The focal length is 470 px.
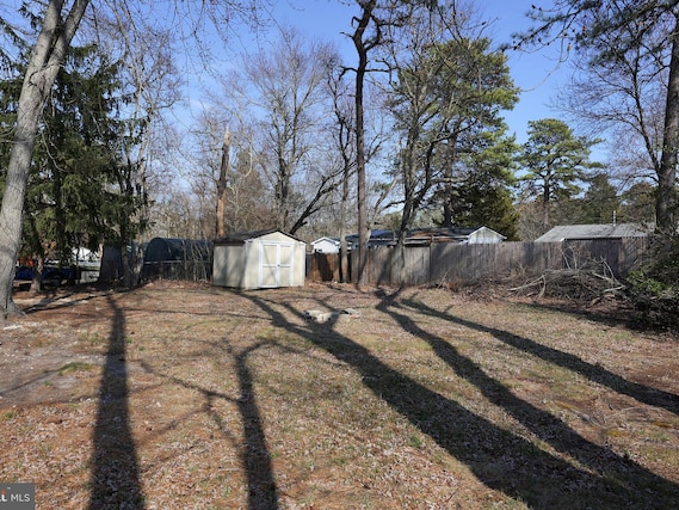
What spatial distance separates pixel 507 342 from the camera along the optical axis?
7821mm

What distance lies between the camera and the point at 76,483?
2896 millimetres

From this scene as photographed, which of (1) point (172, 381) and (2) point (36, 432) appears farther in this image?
(1) point (172, 381)

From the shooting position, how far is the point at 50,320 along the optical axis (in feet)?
27.5

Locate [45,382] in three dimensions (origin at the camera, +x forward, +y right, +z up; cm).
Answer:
(484, -306, -133)

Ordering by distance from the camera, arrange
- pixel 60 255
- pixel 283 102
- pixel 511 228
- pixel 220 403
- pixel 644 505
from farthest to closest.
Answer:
pixel 511 228 > pixel 283 102 > pixel 60 255 > pixel 220 403 > pixel 644 505

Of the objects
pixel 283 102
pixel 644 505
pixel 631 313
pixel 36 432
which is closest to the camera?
pixel 644 505

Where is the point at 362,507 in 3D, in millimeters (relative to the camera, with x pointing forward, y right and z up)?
(2853, 138, -1534)

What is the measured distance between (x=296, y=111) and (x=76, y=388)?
20962mm

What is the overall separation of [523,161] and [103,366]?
3409cm

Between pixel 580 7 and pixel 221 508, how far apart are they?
19.5 feet

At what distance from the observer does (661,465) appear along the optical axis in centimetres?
359

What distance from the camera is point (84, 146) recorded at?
12959 mm

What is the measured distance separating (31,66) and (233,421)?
24.4 feet

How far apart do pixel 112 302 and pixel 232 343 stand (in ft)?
19.9

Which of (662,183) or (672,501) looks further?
(662,183)

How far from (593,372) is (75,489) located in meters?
5.98

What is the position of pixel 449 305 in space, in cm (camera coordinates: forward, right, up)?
(1281, 300, -137)

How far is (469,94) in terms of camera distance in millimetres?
19422

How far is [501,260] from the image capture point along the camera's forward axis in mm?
16252

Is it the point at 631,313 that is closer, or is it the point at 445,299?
the point at 631,313

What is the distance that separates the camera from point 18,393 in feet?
14.7

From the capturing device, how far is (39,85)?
26.2 ft
